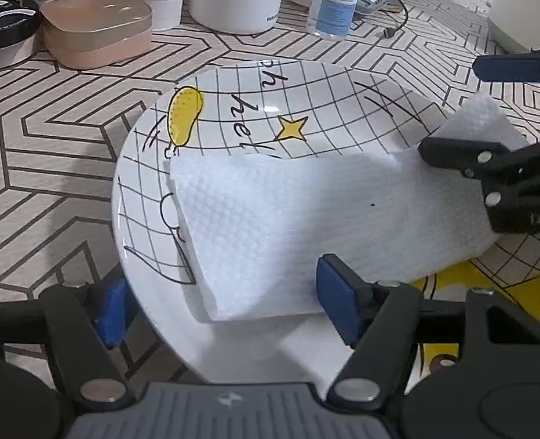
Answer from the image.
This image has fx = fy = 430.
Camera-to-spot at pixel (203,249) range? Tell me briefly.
Its depth is about 166 millimeters.
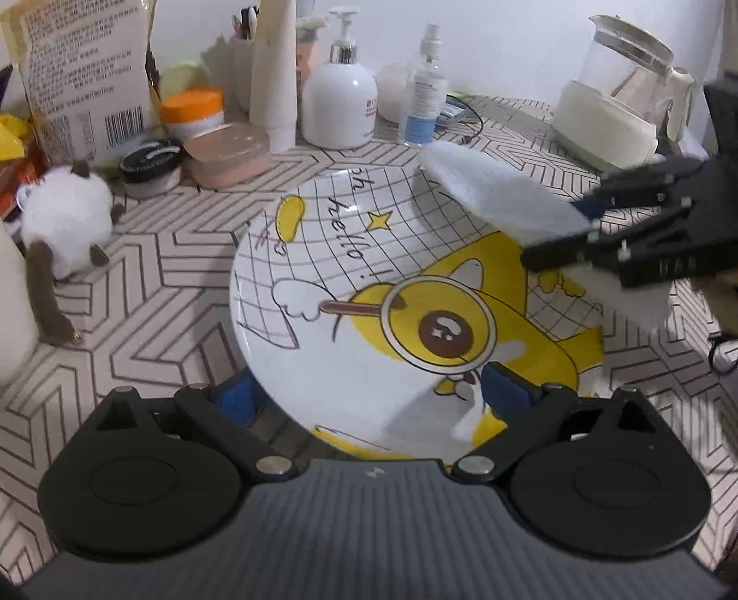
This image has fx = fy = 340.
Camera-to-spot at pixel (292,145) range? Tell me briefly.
Its depth is about 316 millimeters.
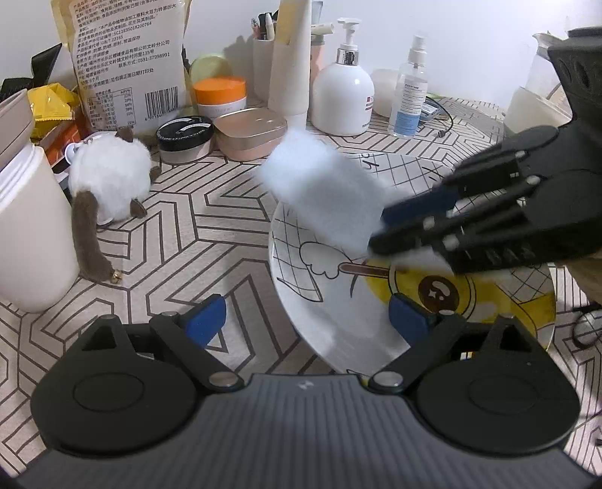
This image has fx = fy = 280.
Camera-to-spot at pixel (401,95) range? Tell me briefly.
Its depth is about 299 millimeters.
